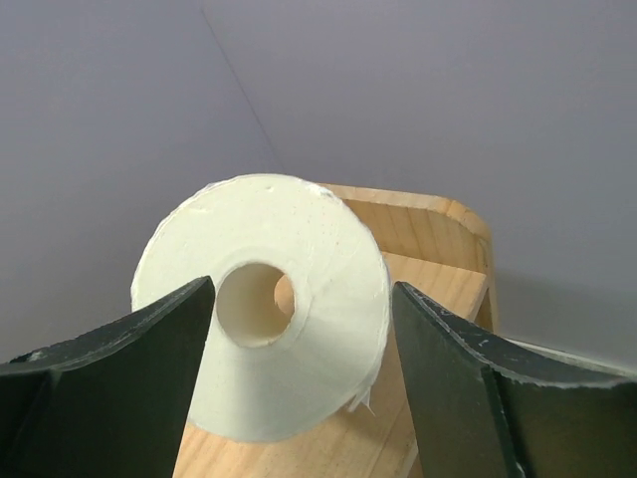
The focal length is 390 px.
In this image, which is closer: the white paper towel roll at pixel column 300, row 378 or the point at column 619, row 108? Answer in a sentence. In the depth comparison of the white paper towel roll at pixel column 300, row 378 and the point at column 619, row 108, the closer one is the white paper towel roll at pixel column 300, row 378.
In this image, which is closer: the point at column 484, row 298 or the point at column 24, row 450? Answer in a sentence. In the depth comparison of the point at column 484, row 298 and the point at column 24, row 450, the closer one is the point at column 24, row 450.
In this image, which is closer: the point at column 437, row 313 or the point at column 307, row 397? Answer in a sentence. In the depth comparison of the point at column 437, row 313 and the point at column 307, row 397, the closer one is the point at column 437, row 313.
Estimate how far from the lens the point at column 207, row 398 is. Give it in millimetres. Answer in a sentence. The distance from the camera to the point at column 207, row 398 is 154 mm.
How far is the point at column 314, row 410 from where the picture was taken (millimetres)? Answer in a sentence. From the viewpoint of this photo, the point at column 314, row 410 is 153 mm away.
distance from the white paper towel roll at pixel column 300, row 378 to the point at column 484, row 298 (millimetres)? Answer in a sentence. Going straight from the white paper towel roll at pixel column 300, row 378 to the point at column 484, row 298 covers 177 mm.
